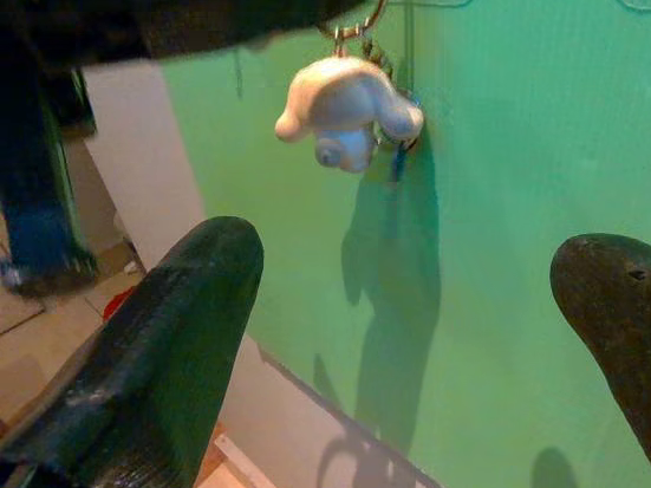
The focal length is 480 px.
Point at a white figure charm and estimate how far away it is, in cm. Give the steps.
Position in the image: (343, 95)
Edge pixels: (322, 163), (380, 68)
Apparent size = sqrt((380 - 322)^2 + (163 - 68)^2) = 111 px
True size: about 3.5 cm
Depth = focal length * true size / apparent size = 480 * 3.5 / 111 = 15.1 cm
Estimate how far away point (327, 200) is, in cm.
23.3
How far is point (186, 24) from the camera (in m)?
0.086
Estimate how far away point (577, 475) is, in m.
0.198
